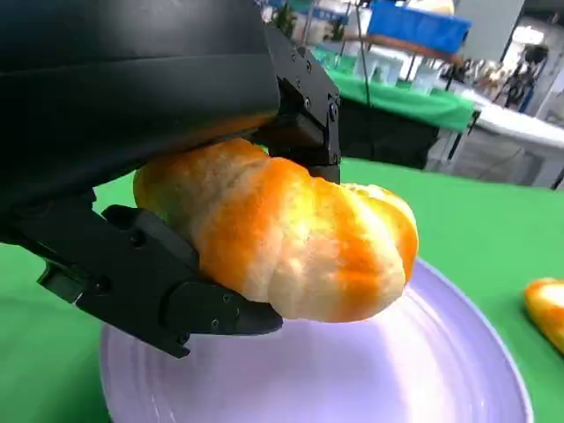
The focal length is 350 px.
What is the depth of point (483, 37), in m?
1.03
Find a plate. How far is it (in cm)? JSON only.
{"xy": [427, 360], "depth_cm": 18.3}
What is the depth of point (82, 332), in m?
0.17
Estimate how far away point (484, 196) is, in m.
0.47
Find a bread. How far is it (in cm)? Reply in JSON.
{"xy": [314, 247], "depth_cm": 9.7}
